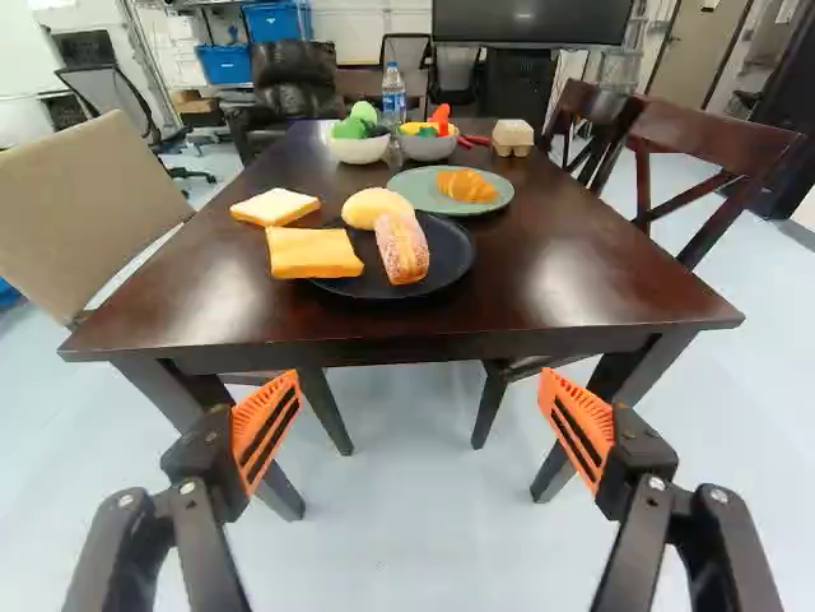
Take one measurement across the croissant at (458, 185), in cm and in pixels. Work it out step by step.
Real size ≈ 10.4 cm
Endpoints: (438, 185), (492, 185)
Apparent size = 492 − 438 = 54 px
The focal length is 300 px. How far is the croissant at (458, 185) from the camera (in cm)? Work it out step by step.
Depth = focal length × real size ÷ apparent size = 300 × 10.4 ÷ 54 = 57.8 cm
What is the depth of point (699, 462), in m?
0.90
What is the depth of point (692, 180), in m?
2.71
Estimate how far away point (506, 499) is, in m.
0.81
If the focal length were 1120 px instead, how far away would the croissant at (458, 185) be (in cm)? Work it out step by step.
Depth = focal length × real size ÷ apparent size = 1120 × 10.4 ÷ 54 = 215.7 cm
